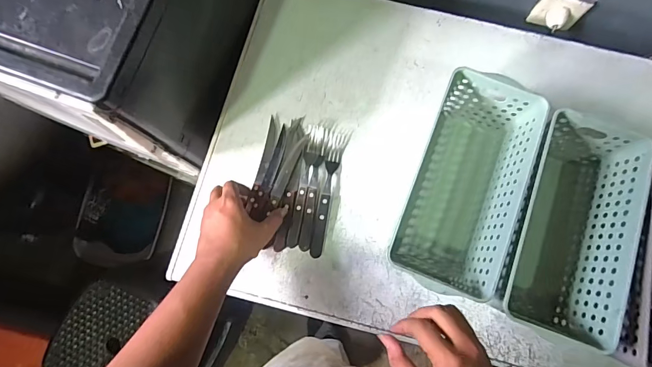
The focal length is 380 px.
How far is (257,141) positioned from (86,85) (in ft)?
0.877

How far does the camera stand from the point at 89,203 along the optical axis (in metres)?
1.458

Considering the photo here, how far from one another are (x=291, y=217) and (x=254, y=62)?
270 millimetres

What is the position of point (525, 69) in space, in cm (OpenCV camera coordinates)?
(34.3, -19.6, 65.4)

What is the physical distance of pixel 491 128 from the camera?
59.2 centimetres

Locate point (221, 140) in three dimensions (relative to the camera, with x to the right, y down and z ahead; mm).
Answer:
(-168, -69, 610)

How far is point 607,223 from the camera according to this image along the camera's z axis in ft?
1.658

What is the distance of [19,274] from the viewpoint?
131.0 centimetres

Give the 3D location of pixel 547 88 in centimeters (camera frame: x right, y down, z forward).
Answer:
(38.5, -16.6, 66.0)

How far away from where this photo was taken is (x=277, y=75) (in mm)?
630

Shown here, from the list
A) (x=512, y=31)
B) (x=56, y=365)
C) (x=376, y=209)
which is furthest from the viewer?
(x=56, y=365)

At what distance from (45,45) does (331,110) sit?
0.376 metres

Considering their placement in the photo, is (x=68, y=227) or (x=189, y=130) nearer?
(x=189, y=130)

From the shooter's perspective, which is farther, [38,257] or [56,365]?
[38,257]

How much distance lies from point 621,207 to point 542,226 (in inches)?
4.19

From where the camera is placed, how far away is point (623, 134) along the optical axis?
1.655 ft

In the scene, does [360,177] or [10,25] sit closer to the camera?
[10,25]

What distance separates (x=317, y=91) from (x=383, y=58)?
0.412 ft

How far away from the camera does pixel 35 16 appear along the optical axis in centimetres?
38.9

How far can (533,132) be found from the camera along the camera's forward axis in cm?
49.7

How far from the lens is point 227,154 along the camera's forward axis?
605 mm

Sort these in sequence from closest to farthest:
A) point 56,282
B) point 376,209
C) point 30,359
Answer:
point 376,209 < point 30,359 < point 56,282

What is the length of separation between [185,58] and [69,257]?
4.024ft
